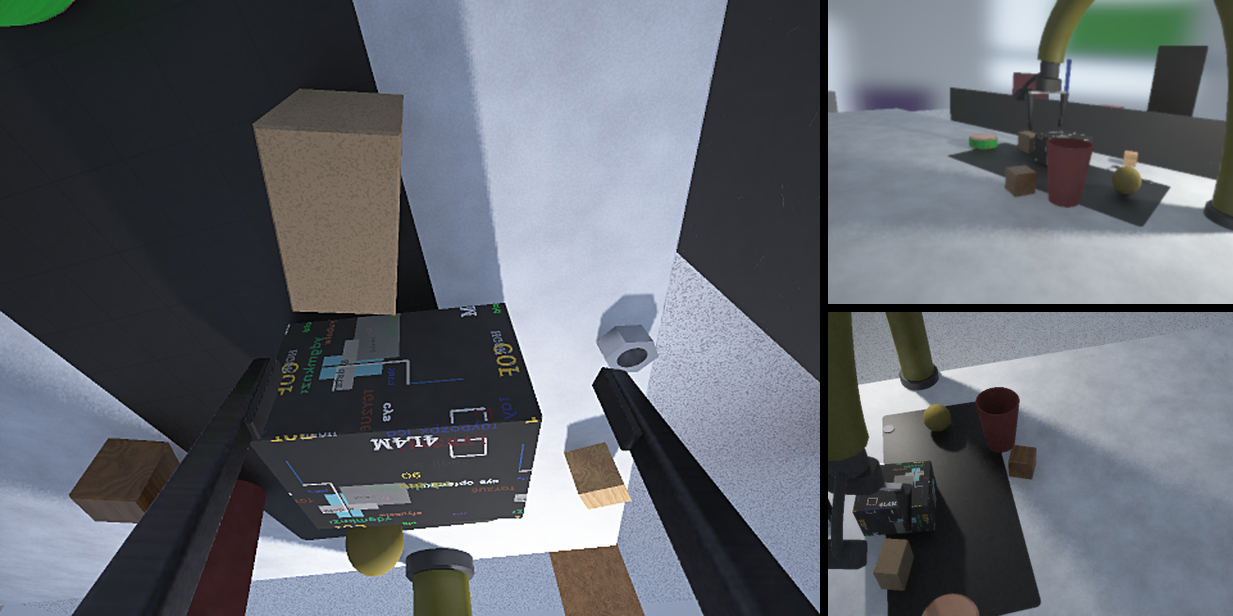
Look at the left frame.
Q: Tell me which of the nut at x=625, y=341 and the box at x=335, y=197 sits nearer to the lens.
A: Going with the box.
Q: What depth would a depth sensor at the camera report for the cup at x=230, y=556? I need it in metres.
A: Around 0.282 meters.
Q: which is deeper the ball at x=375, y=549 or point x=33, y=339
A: The ball at x=375, y=549 is deeper.
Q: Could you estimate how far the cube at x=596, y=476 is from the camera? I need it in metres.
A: The depth is 0.274 meters.
